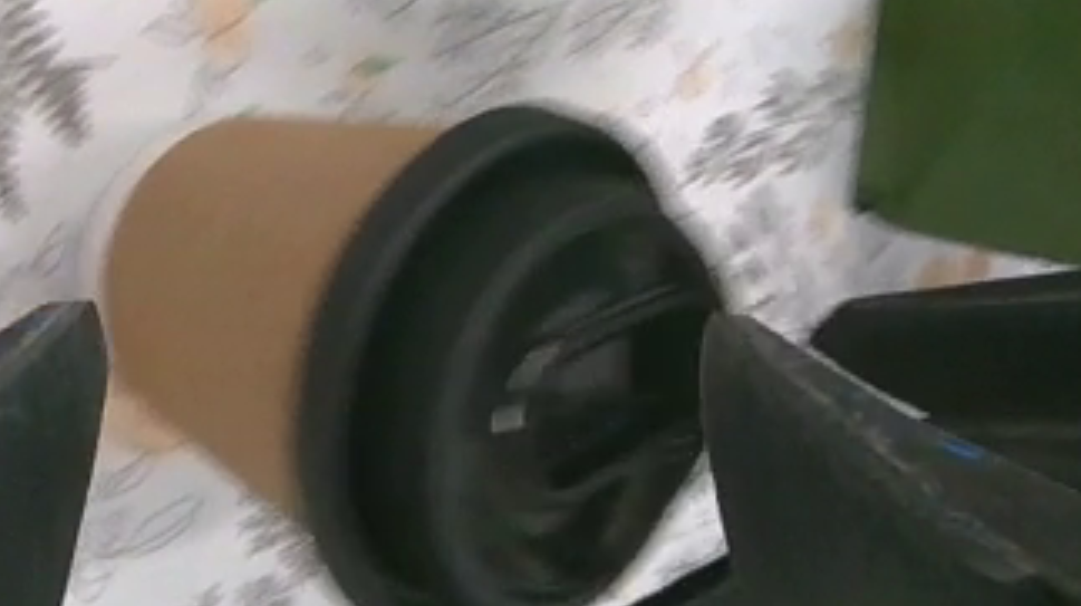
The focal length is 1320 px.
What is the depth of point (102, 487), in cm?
27.2
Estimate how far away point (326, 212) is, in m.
0.20
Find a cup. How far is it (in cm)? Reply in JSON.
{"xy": [242, 289], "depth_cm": 20.8}
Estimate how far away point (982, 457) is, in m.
0.10
